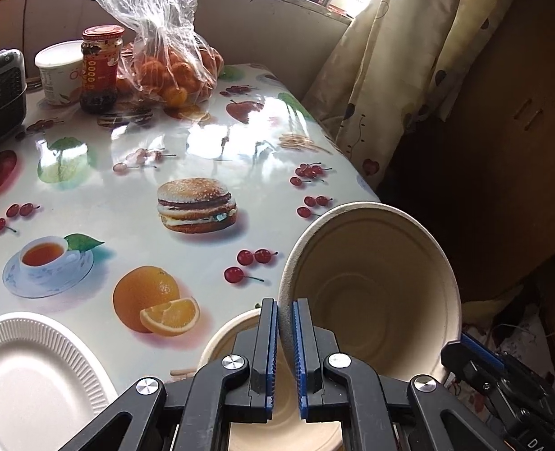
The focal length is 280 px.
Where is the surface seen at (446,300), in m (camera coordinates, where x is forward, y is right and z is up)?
(0.156, 0.113, -0.049)

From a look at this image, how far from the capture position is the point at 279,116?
1.611 ft

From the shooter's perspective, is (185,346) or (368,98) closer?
(185,346)

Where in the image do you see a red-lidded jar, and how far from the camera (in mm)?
(101,65), 286 mm

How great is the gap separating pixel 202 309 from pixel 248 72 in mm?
543

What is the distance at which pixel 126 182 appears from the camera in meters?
0.290

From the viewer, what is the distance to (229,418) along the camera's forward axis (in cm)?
6.5

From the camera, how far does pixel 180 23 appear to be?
1.221 ft

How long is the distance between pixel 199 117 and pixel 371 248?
1.201ft

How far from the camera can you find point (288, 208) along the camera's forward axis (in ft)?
1.186

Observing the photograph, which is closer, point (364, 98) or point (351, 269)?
point (351, 269)

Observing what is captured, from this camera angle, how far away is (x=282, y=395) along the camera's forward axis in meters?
0.214

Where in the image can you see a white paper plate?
(28, 393)

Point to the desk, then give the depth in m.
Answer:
[112,186], 0.280 m

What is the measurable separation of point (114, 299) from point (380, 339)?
0.224m

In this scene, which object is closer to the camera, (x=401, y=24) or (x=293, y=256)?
(x=293, y=256)

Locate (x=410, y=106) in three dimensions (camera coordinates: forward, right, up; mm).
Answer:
(542, 303, 276)

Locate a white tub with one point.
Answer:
(57,71)

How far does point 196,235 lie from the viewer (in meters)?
0.286

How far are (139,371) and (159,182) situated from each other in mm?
213

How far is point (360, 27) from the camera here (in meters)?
0.572

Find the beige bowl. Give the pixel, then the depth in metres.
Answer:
[373, 289], 0.181 metres
